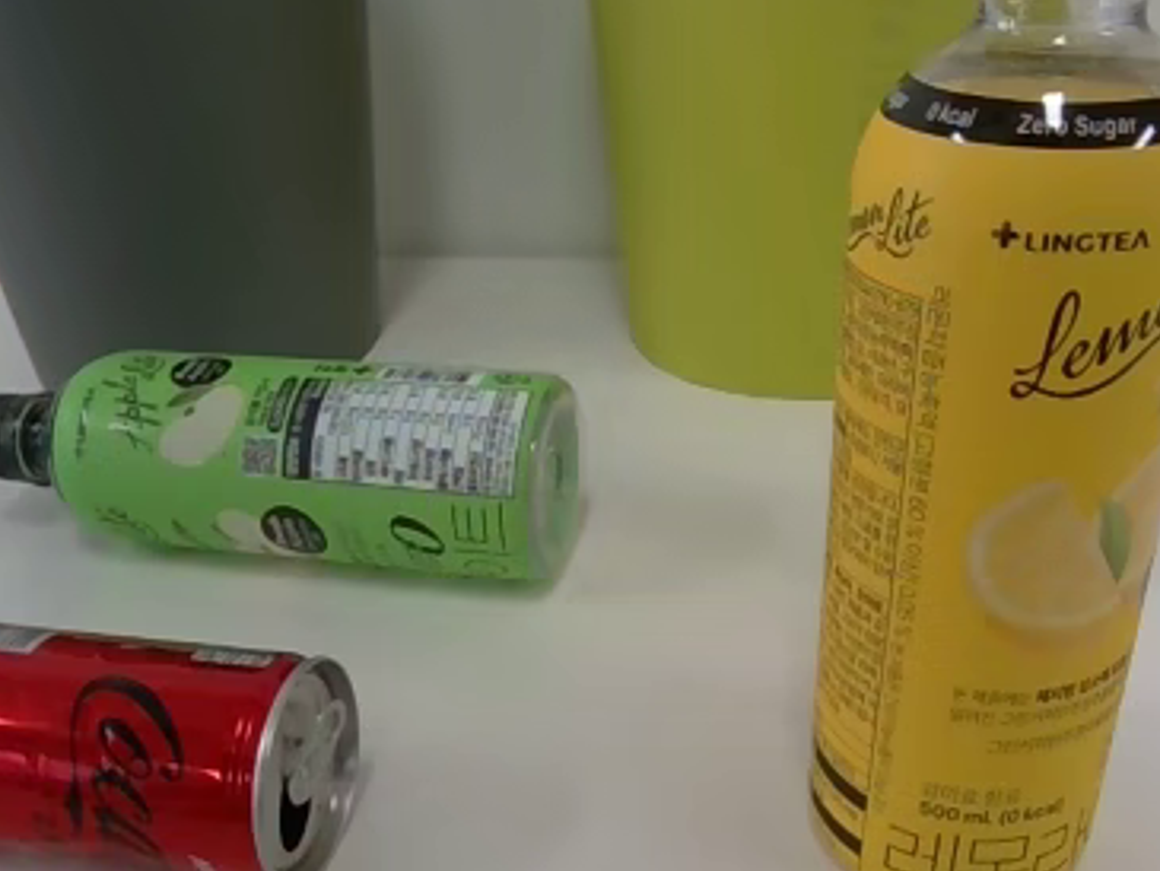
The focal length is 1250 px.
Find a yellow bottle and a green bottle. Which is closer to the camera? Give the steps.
Yellow bottle: at (1024, 424), depth ~ 20.8 cm
Green bottle: at (290, 465), depth ~ 37.4 cm
Depths: 20.8 < 37.4
Closer to the camera: yellow bottle
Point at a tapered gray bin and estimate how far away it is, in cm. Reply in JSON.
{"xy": [135, 42], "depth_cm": 42.5}
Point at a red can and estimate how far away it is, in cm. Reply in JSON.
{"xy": [109, 751], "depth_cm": 26.8}
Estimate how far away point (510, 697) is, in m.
0.35
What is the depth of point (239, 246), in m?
0.49
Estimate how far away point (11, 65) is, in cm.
42.4
